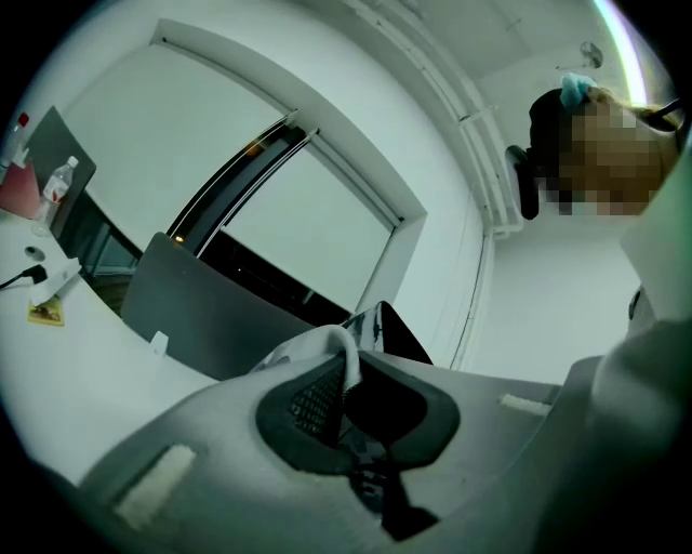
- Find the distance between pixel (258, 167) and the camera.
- Close to 0.572 meters.
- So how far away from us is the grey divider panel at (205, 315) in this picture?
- Its depth is about 0.290 meters.
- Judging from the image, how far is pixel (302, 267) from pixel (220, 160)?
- approx 0.530 meters
